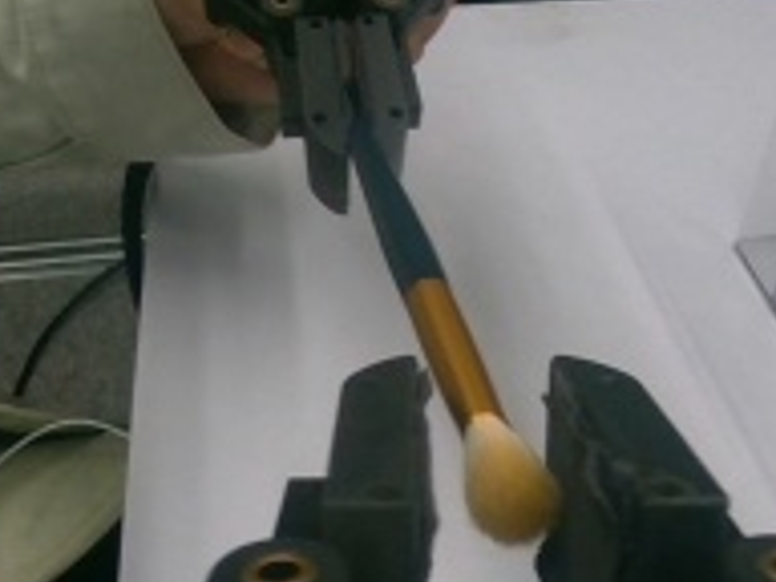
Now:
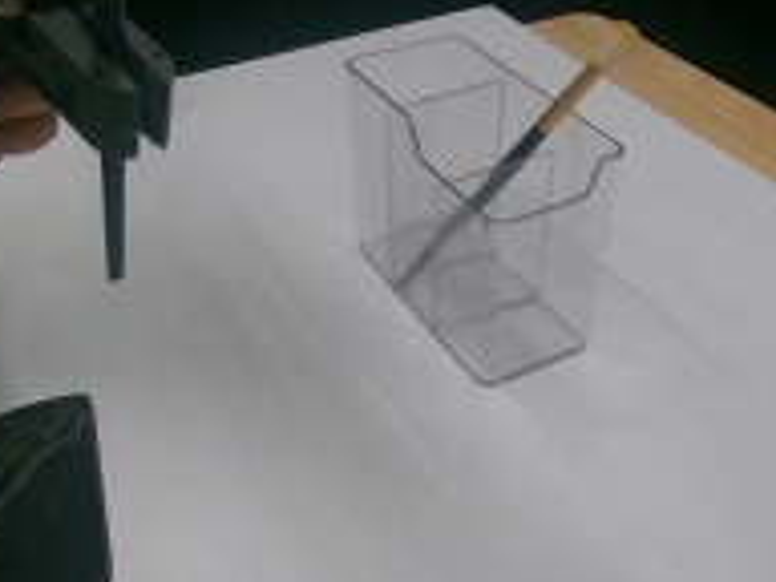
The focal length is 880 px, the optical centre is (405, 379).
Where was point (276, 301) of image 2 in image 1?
[628, 288]
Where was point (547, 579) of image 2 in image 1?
out of view
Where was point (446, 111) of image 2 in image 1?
out of view
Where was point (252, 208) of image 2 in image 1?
[614, 169]
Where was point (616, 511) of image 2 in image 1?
out of view
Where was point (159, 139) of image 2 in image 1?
moved
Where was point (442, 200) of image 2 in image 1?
out of view
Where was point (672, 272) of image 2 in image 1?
out of view
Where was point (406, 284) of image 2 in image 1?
out of view
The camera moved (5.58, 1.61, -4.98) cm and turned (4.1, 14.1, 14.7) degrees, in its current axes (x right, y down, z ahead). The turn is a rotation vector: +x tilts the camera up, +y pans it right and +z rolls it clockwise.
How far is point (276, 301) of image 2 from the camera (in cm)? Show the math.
In image 1: (628, 288)
Lens distortion: small
Without the rotation = (628, 288) rotated by (-4.1, -14.1, -14.7) degrees = (387, 328)
Parallax in x = 387 - 276 = 111 px
Pixels from centre = 387 - 405 = -18 px
Depth = (focal length × move right - pixels from centre × move ahead) / parallax = (880 × 5.58 - (-18) × (-4.98)) / 111 = (4910.4 - 89.64) / 111 = 4820.76 / 111 = 43.4 cm
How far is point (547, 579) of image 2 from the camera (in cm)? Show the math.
In image 1: out of view, so can't triangulate
Depth by eye ≈ 31.6 cm
